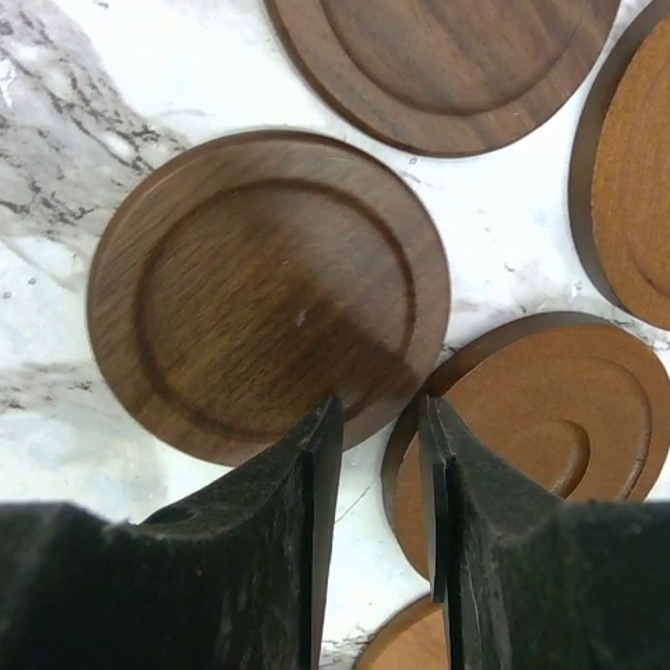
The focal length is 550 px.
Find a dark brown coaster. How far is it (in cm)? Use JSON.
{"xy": [444, 77], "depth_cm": 12.9}
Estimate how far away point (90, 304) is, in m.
0.122
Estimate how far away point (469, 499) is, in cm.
7.9
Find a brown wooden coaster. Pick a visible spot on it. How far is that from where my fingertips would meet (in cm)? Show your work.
Where the fingertips would meet: pixel (379, 405), depth: about 14.9 cm
Brown wooden coaster: pixel (270, 272), depth: about 13.5 cm
Forward = object depth - fingertip depth = 13.5 - 14.9 = -1.4 cm
Right of the fingertips: about -2.6 cm
Down from the fingertips: about -3.4 cm
Distance = sqrt(forward^2 + right^2 + down^2) = sqrt((-1.4)^2 + (-2.6)^2 + (-3.4)^2) = 4.5 cm
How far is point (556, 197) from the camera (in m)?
0.159
